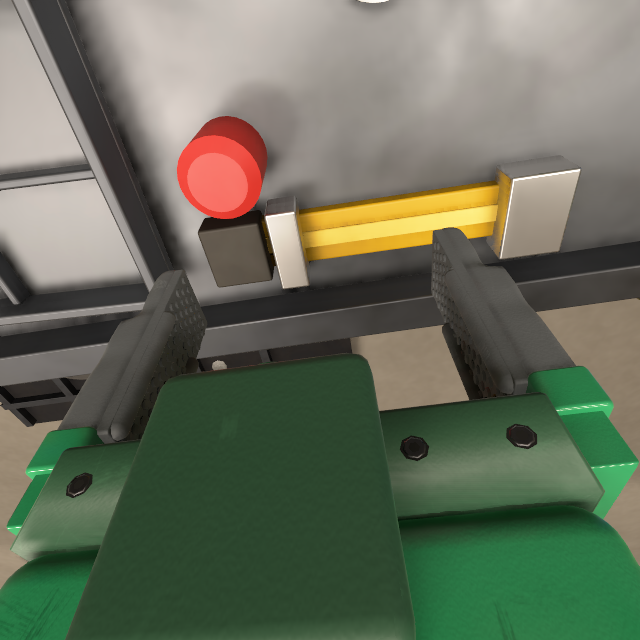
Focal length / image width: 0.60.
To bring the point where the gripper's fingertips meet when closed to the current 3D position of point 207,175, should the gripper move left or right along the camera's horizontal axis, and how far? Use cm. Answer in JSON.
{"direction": "left", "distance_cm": 5.4}

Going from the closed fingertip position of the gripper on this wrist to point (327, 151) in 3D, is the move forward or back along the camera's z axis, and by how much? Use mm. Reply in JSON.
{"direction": "forward", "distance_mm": 83}

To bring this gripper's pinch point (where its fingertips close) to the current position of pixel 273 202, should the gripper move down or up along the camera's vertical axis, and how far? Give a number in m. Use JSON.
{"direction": "up", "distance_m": 0.059}

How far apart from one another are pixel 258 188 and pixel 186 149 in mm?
40

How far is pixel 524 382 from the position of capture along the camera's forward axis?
8.7 centimetres

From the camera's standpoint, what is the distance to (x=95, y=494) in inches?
2.76

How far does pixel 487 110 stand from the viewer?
229mm

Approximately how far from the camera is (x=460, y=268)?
12.3cm

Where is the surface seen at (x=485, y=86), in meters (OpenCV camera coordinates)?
(0.093, -0.131, 0.221)

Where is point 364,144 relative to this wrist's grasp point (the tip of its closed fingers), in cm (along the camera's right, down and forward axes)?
(3.1, -9.1, 8.1)

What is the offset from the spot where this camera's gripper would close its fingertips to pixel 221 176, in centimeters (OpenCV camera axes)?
(-4.7, -5.7, 4.4)

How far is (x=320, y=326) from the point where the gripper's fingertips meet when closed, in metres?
0.134

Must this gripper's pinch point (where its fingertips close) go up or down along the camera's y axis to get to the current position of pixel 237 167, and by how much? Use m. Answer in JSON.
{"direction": "up", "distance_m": 0.061}

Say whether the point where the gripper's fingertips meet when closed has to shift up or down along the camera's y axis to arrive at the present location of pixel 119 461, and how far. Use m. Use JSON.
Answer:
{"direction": "down", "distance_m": 0.043}

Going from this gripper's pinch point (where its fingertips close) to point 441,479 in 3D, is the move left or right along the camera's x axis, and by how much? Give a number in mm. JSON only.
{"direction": "right", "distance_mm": 23}

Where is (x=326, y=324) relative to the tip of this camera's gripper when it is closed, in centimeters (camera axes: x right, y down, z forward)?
(0.8, 1.9, 13.1)

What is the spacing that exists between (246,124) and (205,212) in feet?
0.189

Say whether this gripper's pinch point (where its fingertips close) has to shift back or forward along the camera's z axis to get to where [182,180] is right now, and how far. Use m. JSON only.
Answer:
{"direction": "forward", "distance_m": 0.047}

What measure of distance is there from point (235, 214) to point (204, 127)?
0.049m

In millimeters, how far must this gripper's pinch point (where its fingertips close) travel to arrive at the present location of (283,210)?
99
